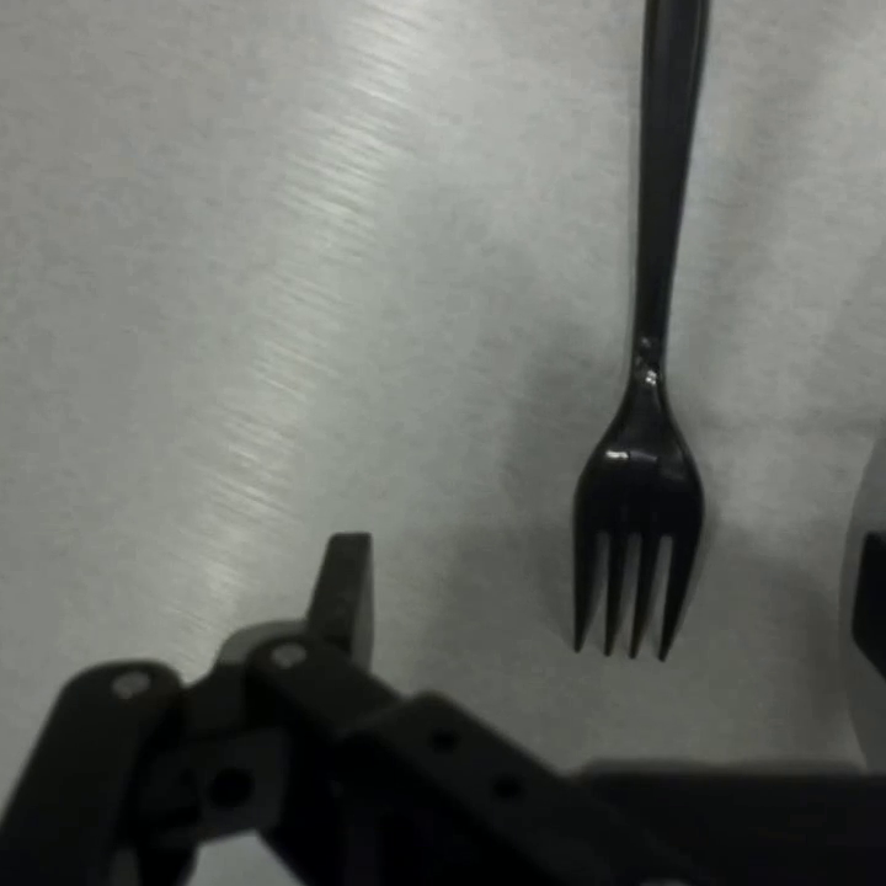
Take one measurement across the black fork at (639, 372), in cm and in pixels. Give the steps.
Actual size ≈ 13.3 cm
Endpoints: (637, 655), (643, 56)
Size in the image = √((643 − 637)² + (655 − 56)²) = 599 px
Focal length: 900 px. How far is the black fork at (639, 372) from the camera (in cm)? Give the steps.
Depth = focal length × actual size ÷ size in the image = 900 × 13.3 ÷ 599 = 20.0 cm
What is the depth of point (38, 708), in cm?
25.5
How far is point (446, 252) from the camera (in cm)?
20.2
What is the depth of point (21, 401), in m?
0.23
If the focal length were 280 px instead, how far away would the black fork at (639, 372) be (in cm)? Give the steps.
Depth = focal length × actual size ÷ size in the image = 280 × 13.3 ÷ 599 = 6.2 cm
